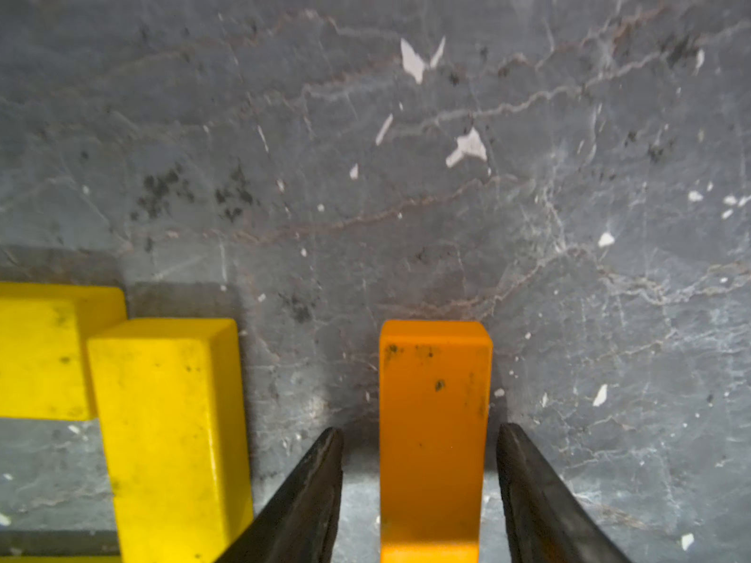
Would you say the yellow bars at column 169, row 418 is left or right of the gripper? left
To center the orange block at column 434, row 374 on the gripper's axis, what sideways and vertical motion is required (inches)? right 0.1 / up 1.3
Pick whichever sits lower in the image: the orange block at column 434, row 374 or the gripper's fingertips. the gripper's fingertips
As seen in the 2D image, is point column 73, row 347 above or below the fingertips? above
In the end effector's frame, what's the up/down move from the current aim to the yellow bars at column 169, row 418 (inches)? up 0.9
